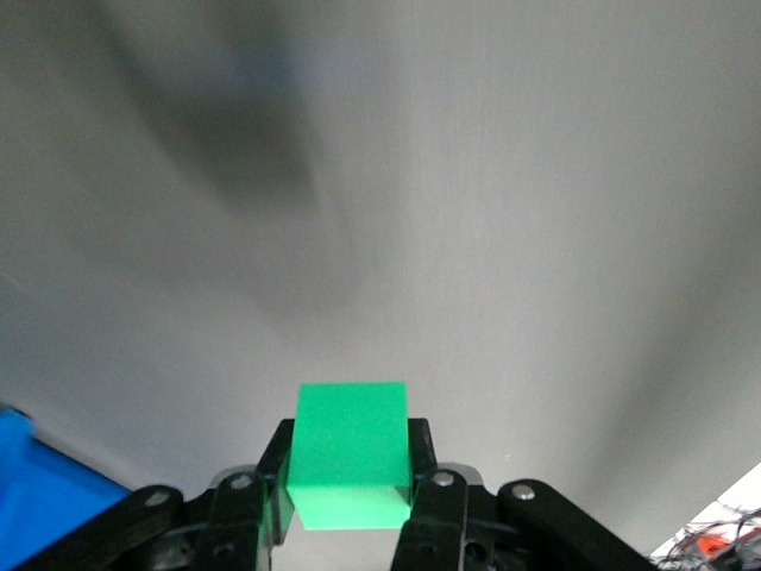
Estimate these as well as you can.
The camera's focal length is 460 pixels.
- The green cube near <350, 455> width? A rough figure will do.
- About 3 cm across.
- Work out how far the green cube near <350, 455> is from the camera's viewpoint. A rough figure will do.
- It's roughly 13 cm from the lens.
